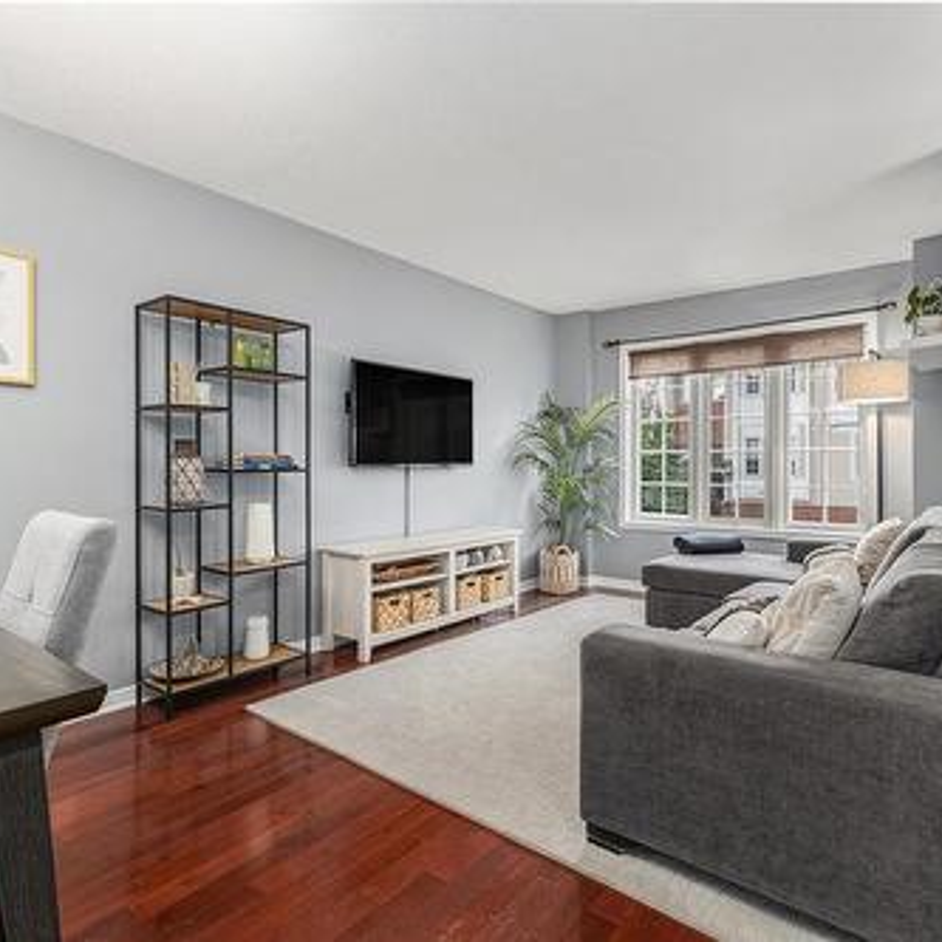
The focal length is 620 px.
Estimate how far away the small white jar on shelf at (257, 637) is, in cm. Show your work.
Opposite edges: (259, 614), (256, 661)
True span ≈ 24.6 cm
Span in the image = sqrt((259 - 256)^2 + (661 - 614)^2) = 47 px
Distance = focal length * true span / span in the image = 620 * 24.6 / 47 = 324.5 cm
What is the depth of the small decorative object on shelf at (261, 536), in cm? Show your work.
Opposite edges: (259, 501), (259, 563)
True span ≈ 32.1 cm
Span in the image = 563 - 501 = 62 px
Distance = focal length * true span / span in the image = 620 * 32.1 / 62 = 321.0 cm
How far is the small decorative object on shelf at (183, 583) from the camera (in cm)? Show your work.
Opposite edges: (181, 565), (184, 604)
True span ≈ 18.7 cm
Span in the image = sqrt((184 - 181)^2 + (604 - 565)^2) = 39 px
Distance = focal length * true span / span in the image = 620 * 18.7 / 39 = 297.3 cm
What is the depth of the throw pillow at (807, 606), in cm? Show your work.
Opposite edges: (855, 562), (769, 652)
True span ≈ 34.0 cm
Span in the image = sqrt((855 - 769)^2 + (652 - 562)^2) = 124 px
Distance = focal length * true span / span in the image = 620 * 34.0 / 124 = 170.0 cm
